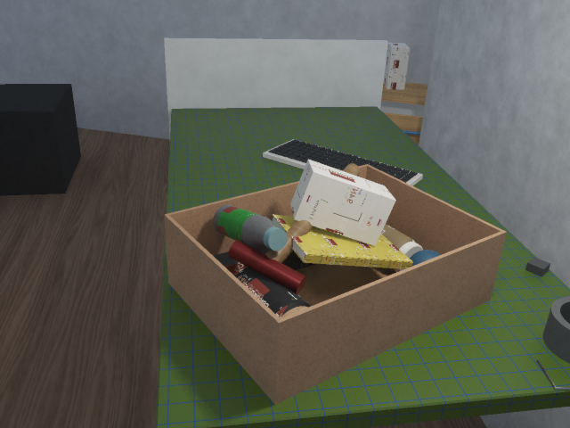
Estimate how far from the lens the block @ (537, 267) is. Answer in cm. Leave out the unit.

94

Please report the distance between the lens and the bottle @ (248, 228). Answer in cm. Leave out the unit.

77

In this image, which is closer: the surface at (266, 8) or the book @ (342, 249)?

book @ (342, 249)

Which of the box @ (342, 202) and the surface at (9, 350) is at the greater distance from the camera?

surface at (9, 350)

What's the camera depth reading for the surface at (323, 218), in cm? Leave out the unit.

83

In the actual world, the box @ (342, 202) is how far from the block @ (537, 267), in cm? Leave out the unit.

37

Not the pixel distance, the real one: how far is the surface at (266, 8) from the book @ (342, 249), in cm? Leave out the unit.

247

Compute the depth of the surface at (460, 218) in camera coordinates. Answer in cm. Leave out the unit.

88

